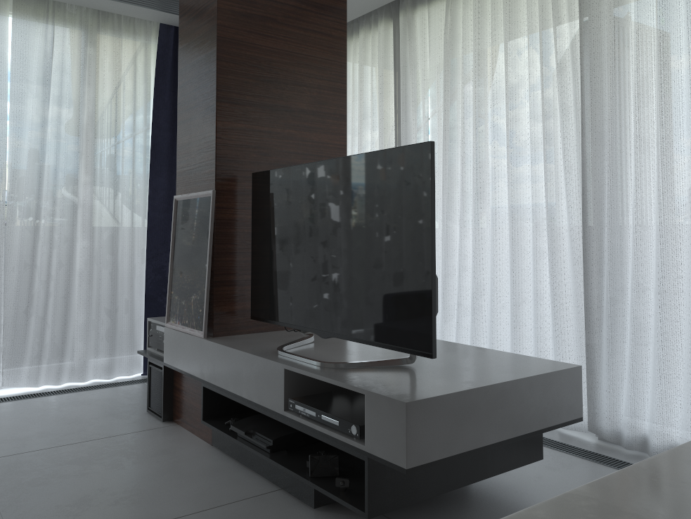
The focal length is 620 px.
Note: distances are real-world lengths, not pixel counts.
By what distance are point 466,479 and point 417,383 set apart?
45 cm

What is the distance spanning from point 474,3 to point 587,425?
2385 millimetres

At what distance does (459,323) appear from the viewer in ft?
12.3

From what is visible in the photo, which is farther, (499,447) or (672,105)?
(672,105)

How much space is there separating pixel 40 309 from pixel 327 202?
257cm

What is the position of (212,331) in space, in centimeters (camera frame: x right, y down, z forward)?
(-63, 34, 300)

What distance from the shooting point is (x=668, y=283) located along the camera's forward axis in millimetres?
2706

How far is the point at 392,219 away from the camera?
216cm

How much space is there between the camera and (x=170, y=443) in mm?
3050

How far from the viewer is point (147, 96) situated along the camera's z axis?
4411mm

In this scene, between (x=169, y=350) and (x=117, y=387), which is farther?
(x=117, y=387)

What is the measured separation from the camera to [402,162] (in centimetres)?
211

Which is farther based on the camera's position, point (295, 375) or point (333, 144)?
point (333, 144)

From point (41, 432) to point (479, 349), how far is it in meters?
2.23

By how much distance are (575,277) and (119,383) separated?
2997mm

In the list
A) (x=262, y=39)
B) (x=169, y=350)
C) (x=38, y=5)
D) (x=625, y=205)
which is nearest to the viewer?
(x=625, y=205)

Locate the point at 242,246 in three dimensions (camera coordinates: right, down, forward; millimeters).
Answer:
(-507, -66, 3075)

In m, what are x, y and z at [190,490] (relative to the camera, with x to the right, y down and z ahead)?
(-0.60, 0.89, 2.49)

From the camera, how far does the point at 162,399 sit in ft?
11.1

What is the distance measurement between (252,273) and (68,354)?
76.4 inches

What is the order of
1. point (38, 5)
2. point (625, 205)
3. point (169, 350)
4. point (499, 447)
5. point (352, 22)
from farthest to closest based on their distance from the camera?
1. point (352, 22)
2. point (38, 5)
3. point (169, 350)
4. point (625, 205)
5. point (499, 447)

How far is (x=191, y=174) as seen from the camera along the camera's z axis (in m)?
3.20

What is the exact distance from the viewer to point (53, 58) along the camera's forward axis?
13.4ft
